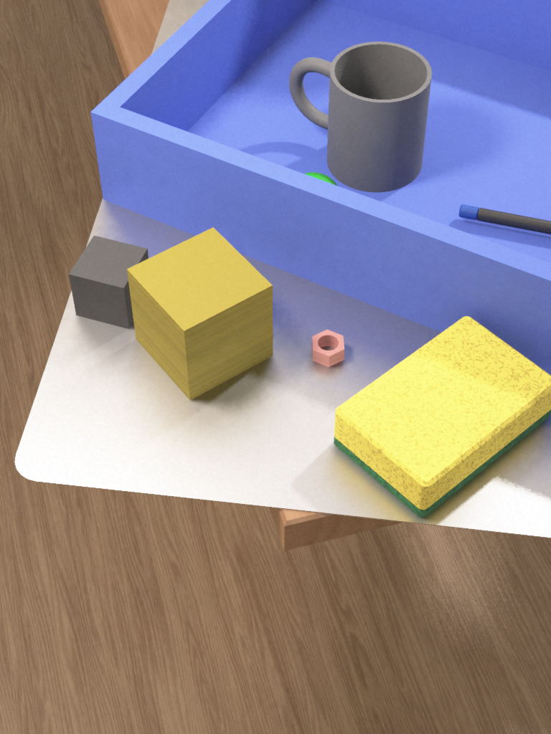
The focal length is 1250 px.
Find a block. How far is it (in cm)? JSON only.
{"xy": [201, 312], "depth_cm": 71.4}
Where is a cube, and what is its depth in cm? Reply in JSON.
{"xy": [105, 281], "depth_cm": 76.6}
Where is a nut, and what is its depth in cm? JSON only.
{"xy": [331, 341], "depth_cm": 77.6}
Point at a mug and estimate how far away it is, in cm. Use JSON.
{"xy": [367, 126], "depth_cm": 82.8}
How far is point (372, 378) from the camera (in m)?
0.762
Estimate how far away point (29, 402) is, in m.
1.673
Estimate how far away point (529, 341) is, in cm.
75.2
